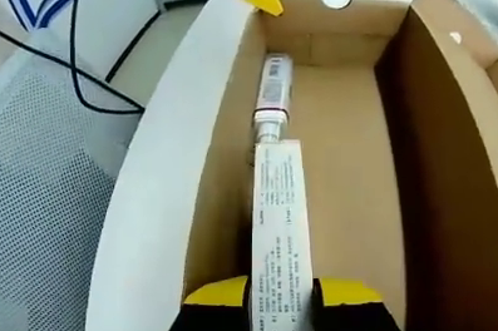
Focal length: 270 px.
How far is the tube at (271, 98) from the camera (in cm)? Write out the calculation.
Physical size: about 2.6 cm
Opposite edges: (259, 97), (289, 100)
Apparent size = sqrt((289 - 259)^2 + (100 - 97)^2) = 30 px
Depth = focal length * physical size / apparent size = 270 * 2.6 / 30 = 23.4 cm
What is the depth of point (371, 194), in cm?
20.3
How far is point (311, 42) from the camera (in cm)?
25.3
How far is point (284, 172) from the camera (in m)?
0.15
